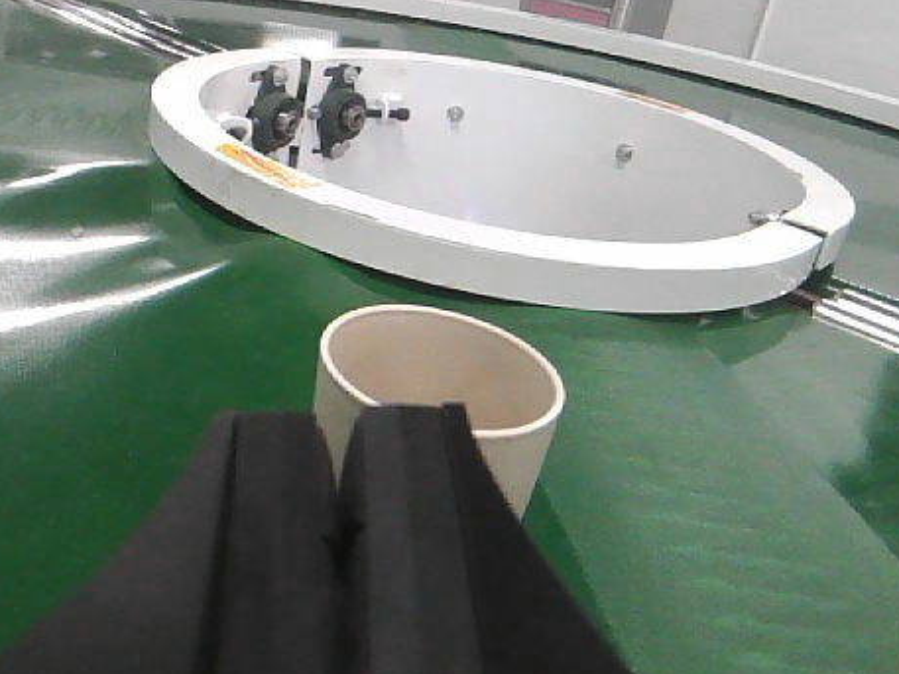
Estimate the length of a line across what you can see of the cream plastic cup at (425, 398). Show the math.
Physical size ≈ 7.3 cm
Opposite edges: (316, 374), (554, 428)
Size in pixels = √((554 − 316)² + (428 − 374)²) = 244 px
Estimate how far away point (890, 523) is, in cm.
44.3
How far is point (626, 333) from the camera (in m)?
0.581
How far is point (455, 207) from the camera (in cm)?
116.3
